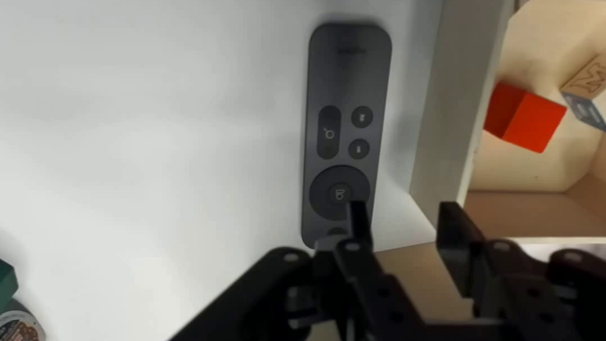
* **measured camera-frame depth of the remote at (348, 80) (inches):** 8.9
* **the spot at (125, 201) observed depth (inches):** 9.9
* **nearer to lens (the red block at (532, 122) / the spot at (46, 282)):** red block at (532, 122)
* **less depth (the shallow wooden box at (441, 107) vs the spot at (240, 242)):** shallow wooden box at (441, 107)
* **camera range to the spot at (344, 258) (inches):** 4.7
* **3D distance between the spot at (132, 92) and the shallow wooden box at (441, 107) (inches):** 6.6
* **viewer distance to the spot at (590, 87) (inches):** 8.8
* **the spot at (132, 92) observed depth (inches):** 8.9
